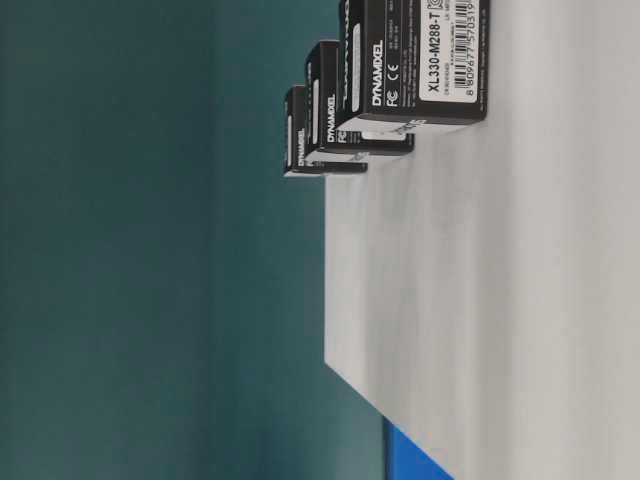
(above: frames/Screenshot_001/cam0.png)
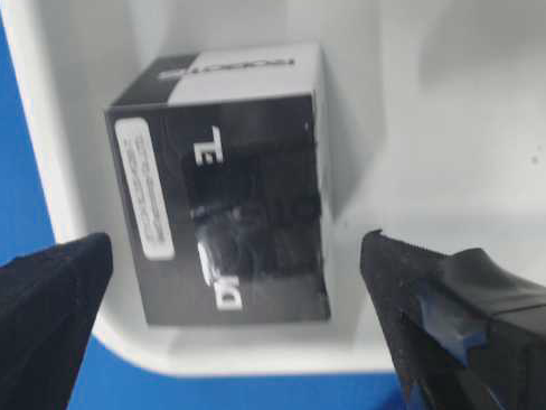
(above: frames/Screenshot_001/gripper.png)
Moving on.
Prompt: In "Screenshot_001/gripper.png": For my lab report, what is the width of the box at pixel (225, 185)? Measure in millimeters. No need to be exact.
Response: 46 mm

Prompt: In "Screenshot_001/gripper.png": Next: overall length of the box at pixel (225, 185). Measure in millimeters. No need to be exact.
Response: 73 mm

